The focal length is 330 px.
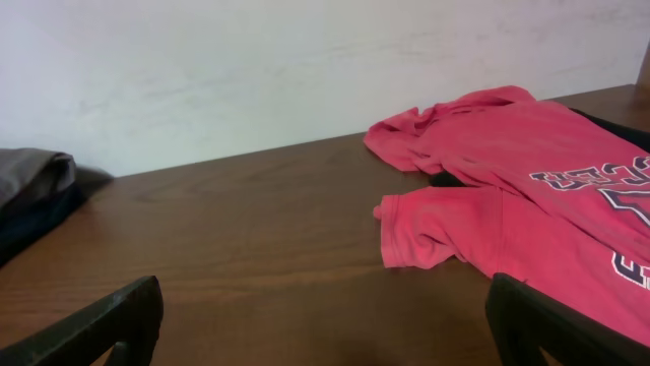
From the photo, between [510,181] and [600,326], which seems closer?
[600,326]

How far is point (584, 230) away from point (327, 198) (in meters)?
0.275

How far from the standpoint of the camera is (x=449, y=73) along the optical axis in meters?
0.564

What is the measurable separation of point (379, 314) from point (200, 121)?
1.544ft

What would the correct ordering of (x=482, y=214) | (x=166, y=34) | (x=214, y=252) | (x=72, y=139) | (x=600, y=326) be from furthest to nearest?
(x=72, y=139)
(x=166, y=34)
(x=214, y=252)
(x=482, y=214)
(x=600, y=326)

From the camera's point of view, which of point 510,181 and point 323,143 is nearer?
point 510,181

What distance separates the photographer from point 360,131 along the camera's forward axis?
2.008 ft

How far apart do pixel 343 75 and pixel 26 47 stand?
0.517m

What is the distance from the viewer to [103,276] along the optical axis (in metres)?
0.393

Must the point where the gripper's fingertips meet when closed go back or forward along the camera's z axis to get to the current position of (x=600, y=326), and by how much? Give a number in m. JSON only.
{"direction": "back", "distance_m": 0.031}

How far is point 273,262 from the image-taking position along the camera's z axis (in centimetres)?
35.9

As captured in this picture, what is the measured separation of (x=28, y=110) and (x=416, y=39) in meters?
0.684

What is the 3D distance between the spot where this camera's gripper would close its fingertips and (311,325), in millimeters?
208

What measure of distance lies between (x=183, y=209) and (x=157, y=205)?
0.192 feet

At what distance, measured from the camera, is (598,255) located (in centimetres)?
26.3

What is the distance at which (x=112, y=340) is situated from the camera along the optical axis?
2.92 inches

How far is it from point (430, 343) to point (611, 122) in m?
0.463

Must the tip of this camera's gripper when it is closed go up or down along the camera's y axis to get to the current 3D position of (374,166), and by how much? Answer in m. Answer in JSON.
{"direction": "up", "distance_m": 0.058}

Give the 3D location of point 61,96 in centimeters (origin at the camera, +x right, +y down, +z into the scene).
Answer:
(-45.3, -14.9, 56.7)

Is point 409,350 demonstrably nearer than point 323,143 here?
Yes

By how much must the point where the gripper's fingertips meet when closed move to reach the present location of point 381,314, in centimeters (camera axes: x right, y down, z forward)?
(5.0, 7.8, 18.4)

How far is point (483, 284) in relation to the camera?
285mm

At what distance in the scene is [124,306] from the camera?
0.256 ft

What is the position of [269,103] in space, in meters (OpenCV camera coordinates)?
(-0.092, -0.138, 0.582)

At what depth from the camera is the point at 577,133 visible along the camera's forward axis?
42.8cm

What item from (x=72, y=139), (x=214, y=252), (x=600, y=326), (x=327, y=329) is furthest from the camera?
(x=72, y=139)

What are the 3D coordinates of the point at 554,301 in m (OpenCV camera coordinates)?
(0.053, 0.027, 0.075)
